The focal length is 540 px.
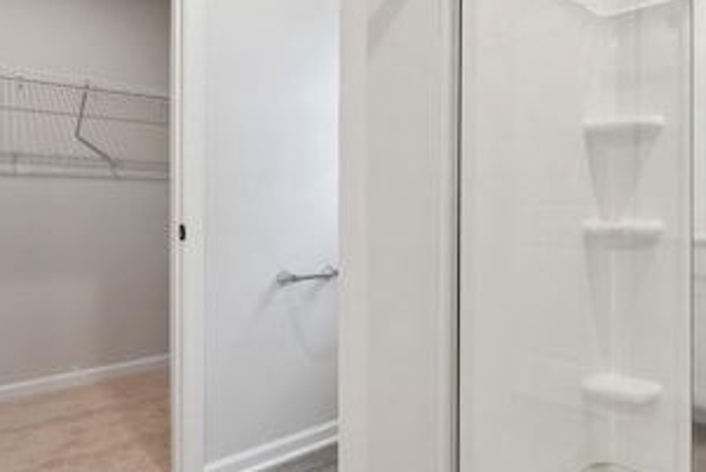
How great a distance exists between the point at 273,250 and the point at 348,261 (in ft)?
3.55

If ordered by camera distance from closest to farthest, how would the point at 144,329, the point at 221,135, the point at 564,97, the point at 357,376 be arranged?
the point at 357,376, the point at 564,97, the point at 221,135, the point at 144,329

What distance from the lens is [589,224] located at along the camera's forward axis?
1.83 metres

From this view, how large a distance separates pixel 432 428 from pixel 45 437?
218 centimetres

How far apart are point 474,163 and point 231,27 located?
4.11 ft

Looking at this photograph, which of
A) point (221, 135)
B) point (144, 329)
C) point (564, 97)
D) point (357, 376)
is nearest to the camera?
point (357, 376)

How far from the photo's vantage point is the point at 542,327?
5.73ft

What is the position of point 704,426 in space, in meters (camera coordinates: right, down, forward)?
(0.75, 0.41, 1.01)

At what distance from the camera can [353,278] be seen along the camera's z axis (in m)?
1.44

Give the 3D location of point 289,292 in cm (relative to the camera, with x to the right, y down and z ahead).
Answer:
(-22, 24, 255)

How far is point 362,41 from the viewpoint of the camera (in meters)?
1.37

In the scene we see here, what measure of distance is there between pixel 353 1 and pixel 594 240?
1.17m

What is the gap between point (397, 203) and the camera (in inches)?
56.8

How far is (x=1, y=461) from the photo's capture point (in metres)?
2.82

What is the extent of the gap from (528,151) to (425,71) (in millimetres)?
448

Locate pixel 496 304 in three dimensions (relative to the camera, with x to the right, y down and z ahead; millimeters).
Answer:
(456, 208, 1624)

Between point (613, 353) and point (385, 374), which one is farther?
point (613, 353)

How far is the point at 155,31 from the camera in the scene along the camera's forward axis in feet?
13.2

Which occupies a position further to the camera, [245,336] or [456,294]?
[245,336]

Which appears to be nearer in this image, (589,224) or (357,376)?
(357,376)

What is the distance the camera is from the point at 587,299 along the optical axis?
1858 millimetres

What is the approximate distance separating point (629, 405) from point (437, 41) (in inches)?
57.7

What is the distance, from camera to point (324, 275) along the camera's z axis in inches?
103
